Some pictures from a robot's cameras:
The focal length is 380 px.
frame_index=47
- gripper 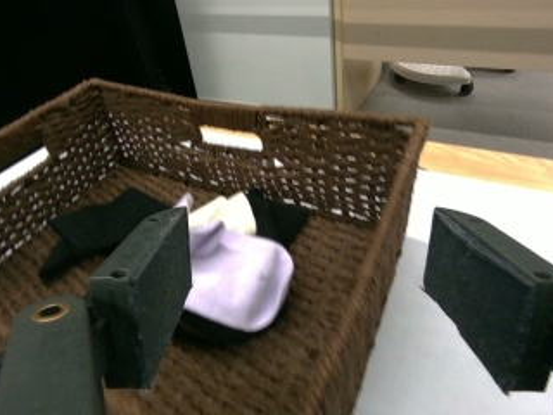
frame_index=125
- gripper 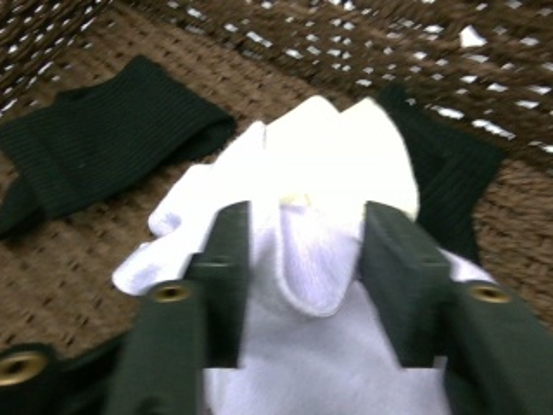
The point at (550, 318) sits 0.158 m from the camera.
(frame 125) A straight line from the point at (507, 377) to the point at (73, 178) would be 0.198 m long.
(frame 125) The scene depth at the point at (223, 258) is 0.075 m.
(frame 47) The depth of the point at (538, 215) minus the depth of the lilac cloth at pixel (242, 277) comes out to 0.069 m.
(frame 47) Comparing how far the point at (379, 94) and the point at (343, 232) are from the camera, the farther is the point at (379, 94).
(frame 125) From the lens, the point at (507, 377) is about 0.050 m away.
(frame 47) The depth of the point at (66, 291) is 0.350 m.
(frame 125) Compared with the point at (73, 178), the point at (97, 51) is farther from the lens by 0.073 m.
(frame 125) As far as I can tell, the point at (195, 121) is 0.210 m from the camera.
